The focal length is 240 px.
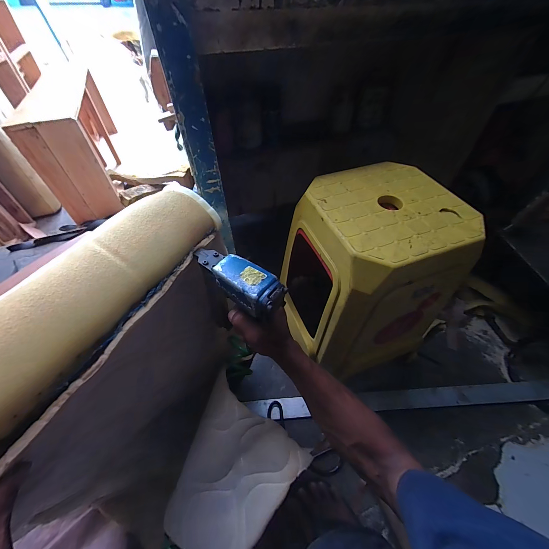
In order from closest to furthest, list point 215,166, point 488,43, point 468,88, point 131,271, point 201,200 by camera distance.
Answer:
1. point 131,271
2. point 201,200
3. point 215,166
4. point 488,43
5. point 468,88

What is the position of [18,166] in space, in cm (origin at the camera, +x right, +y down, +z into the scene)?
(-120.0, -50.4, 114.3)

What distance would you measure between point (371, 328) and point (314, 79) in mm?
760

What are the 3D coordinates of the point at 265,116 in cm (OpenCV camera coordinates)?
(-3.1, -51.1, 79.1)

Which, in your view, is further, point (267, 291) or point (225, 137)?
point (225, 137)

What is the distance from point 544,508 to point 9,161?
2.13 m

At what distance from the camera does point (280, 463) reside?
1.365 feet

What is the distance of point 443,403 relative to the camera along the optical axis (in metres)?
0.65

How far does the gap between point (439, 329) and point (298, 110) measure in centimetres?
85.4

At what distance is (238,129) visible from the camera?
2.558ft

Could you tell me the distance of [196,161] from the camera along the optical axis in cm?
45.9

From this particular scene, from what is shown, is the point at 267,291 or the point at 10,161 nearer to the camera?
the point at 267,291

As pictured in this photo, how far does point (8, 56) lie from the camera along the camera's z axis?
1.40m

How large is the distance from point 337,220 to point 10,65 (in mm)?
2158

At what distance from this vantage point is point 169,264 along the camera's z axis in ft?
1.03

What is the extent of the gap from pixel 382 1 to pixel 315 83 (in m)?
0.41

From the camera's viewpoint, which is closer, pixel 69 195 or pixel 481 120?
pixel 481 120

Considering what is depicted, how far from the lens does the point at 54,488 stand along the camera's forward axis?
0.32 m

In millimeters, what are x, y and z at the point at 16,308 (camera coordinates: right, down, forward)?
(-242, 32, 228)

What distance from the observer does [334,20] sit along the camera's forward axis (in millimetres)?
396

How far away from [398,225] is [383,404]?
47.6cm

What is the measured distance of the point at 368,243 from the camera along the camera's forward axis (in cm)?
38.2

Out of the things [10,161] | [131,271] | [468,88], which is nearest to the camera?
[131,271]
